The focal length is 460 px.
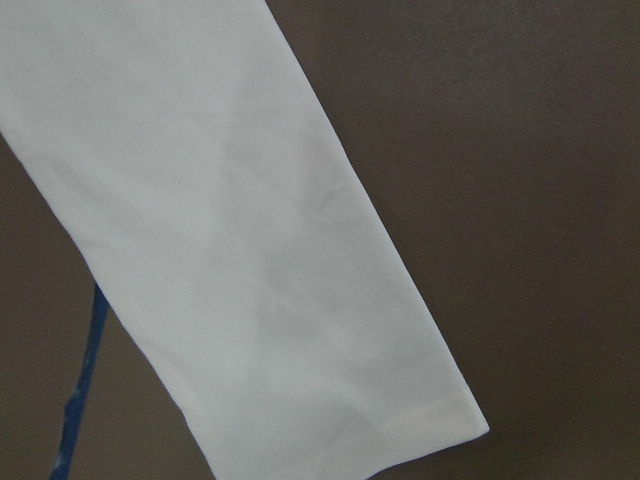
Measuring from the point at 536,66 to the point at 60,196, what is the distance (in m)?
0.219

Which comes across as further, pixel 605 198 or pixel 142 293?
pixel 142 293

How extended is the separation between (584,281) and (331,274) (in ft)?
0.345

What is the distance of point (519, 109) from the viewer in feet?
0.626

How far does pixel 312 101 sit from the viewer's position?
0.659ft

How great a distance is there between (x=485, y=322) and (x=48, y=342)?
203 millimetres

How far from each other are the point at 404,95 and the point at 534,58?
0.177 ft

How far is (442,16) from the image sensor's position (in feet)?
0.632

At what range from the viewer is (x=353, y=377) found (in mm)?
204

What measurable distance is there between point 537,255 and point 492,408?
0.068m

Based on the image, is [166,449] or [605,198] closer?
[605,198]

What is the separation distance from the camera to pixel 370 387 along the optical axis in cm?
20.3

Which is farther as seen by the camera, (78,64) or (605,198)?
(78,64)

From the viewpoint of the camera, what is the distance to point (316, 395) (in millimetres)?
206

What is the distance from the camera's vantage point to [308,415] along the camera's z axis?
0.680 ft

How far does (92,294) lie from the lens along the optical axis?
218 millimetres

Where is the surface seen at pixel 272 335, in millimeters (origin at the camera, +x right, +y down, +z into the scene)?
(-22, 44, 208)

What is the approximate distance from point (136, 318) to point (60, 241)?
2.06 inches

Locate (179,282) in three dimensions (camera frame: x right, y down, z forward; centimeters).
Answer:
(-6.5, 2.0, 21.2)

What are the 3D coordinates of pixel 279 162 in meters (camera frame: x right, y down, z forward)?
(-0.018, -0.034, 0.204)

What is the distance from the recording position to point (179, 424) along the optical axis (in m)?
0.216
